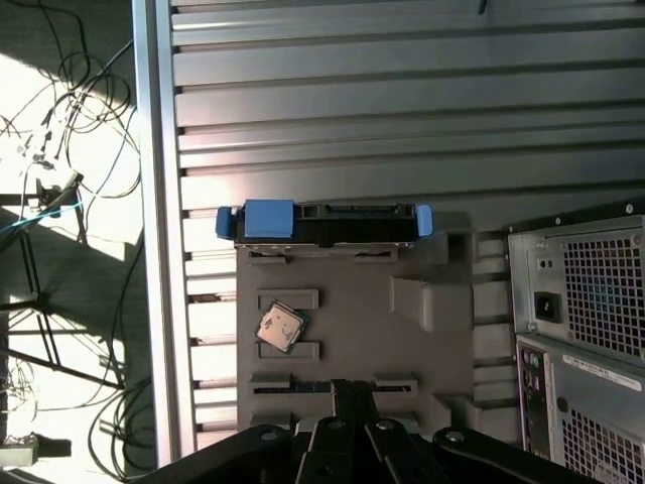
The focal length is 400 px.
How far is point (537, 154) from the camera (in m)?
0.383
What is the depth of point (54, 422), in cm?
117.7
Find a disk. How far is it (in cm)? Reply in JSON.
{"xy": [324, 224], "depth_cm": 22.1}
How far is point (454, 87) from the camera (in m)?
0.383
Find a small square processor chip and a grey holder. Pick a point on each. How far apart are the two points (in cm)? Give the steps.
Small square processor chip: pixel (279, 328), depth ≈ 35.2 cm
Grey holder: pixel (342, 292), depth ≈ 36.7 cm
Gap in the image plane ≈ 6.3 cm
Depth gap = 36.7 - 35.2 = 1.5 cm
Distance = √(gap in the image plane² + depth gap²) = √(6.3² + 1.5²) = 6.5 cm
